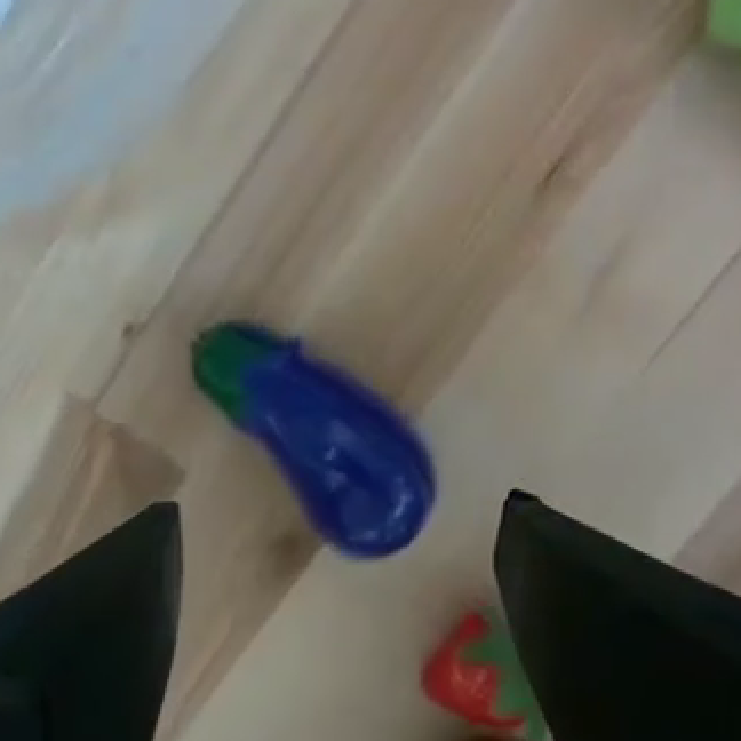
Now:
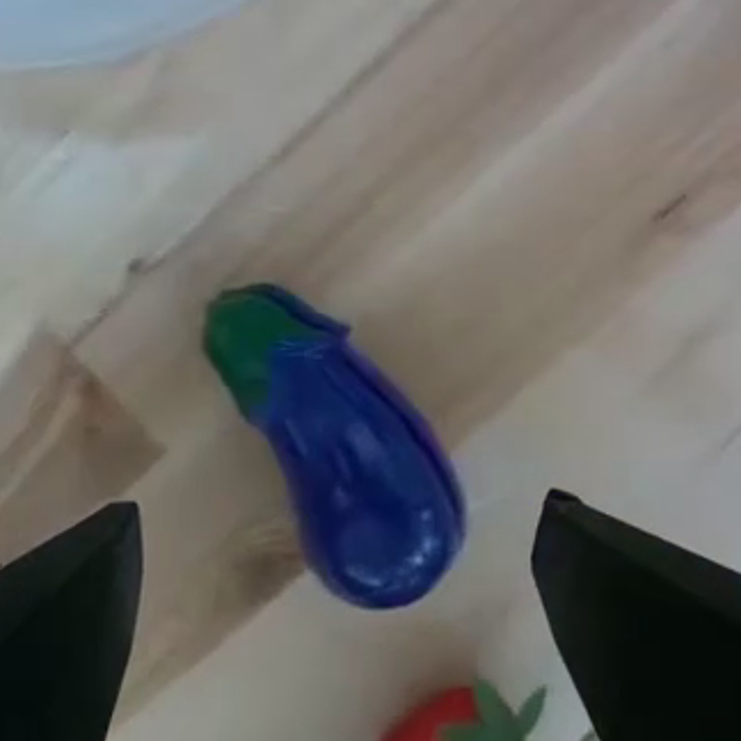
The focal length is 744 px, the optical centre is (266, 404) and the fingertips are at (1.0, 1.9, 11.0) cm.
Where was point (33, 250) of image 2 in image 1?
[48, 337]
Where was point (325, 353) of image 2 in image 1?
[288, 366]
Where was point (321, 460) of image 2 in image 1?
[306, 452]
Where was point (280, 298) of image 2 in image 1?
[243, 330]
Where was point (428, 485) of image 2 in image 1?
[397, 456]
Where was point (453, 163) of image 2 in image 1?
[364, 178]
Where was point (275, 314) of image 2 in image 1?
[242, 343]
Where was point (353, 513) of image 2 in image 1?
[346, 488]
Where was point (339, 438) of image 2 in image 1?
[317, 431]
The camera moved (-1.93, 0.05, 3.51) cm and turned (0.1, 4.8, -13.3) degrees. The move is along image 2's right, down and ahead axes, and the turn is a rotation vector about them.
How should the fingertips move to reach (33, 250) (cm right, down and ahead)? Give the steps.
Same point in image 1: (48, 337)
Lens distortion: small
With the camera's turn undone = (48, 337) rotated by (-0.1, -4.8, 13.3) degrees = (1, 279)
Disparity in x = 1 - 33 = -32 px
Pixels from centre = 1 - 266 = -265 px
Depth = (focal length × move right - pixels from centre × move ahead) / disparity = (744 × (-1.93) - (-265) × 3.51) / (-32) = (-1435.92 - (-930.15)) / (-32) = -505.77 / (-32) = 15.8 cm
Right of the camera = (x - centre x) × depth / focal length = (33 - 266) × 15.8 / 744 = -4.9 cm
Down from the camera = (y - centre y) × depth / focal length = (250 - 404) × 15.8 / 744 = -3.3 cm
Offset = (right, down, depth) - fingertips = (-4.9, -3.3, 15.8) - (1.0, 1.9, 11.0) = (-5.9, -5.2, 4.8) cm
Would the fingertips close on that exact spot? no
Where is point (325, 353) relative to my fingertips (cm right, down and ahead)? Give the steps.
Same point in image 1: (288, 366)
Lens distortion: small
With the camera's turn undone = (288, 366) rotated by (-0.1, -4.8, 13.3) degrees = (234, 366)
Disparity in x = 234 - 325 = -91 px
Pixels from centre = 234 - 266 = -32 px
Depth = (focal length × move right - pixels from centre × move ahead) / disparity = (744 × (-1.93) - (-32) × 3.51) / (-91) = (-1435.92 - (-112.32)) / (-91) = -1323.6 / (-91) = 14.5 cm
Right of the camera = (x - centre x) × depth / focal length = (325 - 266) × 14.5 / 744 = 1.1 cm
Down from the camera = (y - centre y) × depth / focal length = (353 - 404) × 14.5 / 744 = -1.0 cm
Offset = (right, down, depth) - fingertips = (1.1, -1.0, 14.5) - (1.0, 1.9, 11.0) = (0.1, -2.9, 3.5) cm
Would the fingertips close on that exact spot? no
